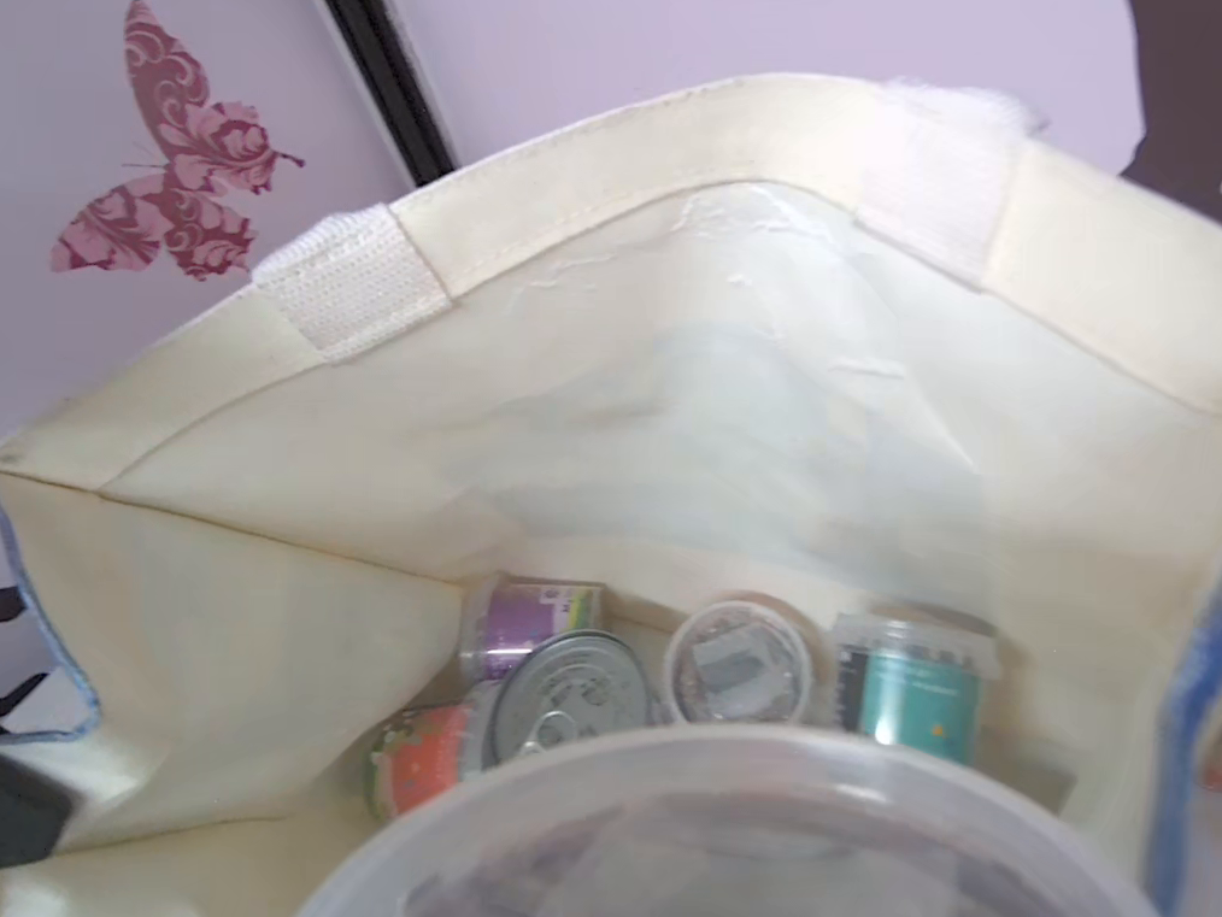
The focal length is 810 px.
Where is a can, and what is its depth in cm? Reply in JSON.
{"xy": [576, 691], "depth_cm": 36.9}
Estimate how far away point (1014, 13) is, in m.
0.428
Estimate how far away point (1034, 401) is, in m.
0.199
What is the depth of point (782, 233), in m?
0.214
